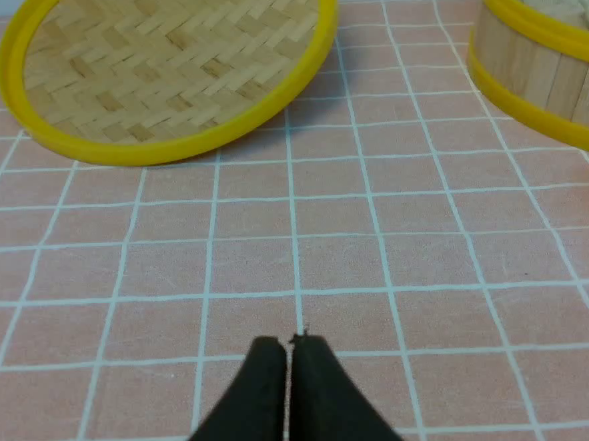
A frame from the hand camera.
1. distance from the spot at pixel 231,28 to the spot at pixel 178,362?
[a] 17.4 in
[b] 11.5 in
b
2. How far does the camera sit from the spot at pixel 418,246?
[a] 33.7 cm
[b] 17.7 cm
a
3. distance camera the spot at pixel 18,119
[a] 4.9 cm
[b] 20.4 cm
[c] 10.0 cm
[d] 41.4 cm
d
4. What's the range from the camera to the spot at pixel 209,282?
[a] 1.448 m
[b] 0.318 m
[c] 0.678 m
b
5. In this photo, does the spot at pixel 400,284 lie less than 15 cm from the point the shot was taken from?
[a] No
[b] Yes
a
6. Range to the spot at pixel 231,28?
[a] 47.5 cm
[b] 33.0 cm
a
